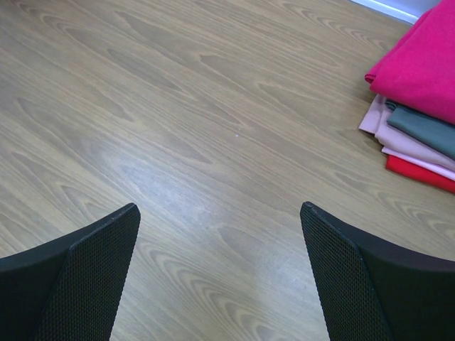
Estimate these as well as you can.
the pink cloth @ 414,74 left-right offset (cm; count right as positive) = +22.5
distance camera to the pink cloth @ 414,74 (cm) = 32.3
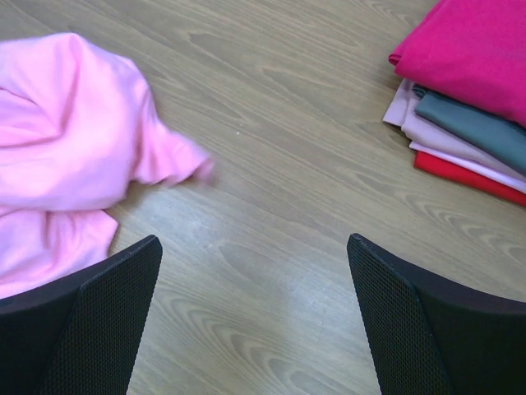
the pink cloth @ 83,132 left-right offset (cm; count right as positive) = -18.0
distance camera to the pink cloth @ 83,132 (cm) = 33.0
